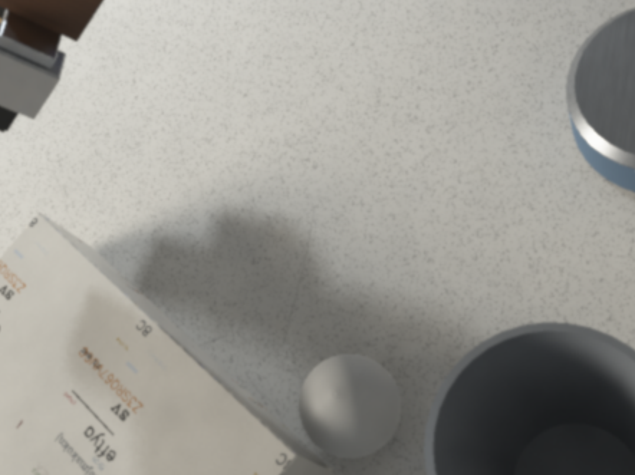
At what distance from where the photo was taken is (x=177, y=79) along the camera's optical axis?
541 millimetres

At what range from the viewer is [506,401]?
0.361 meters

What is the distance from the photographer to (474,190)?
0.456 m

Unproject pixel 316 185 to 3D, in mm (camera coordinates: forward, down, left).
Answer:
(485, -27, 0)

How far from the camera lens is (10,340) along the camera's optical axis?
1.471ft

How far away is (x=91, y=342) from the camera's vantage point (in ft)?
1.422

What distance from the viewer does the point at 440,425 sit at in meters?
0.324

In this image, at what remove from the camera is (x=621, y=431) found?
37.9 cm

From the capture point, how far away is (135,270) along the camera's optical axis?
50.2 centimetres

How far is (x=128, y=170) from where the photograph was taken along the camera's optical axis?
52.8 cm

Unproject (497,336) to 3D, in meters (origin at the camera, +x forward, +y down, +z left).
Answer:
(0.324, 0.034, -0.061)

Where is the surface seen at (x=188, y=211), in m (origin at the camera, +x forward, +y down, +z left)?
(0.505, -0.014, 0.069)
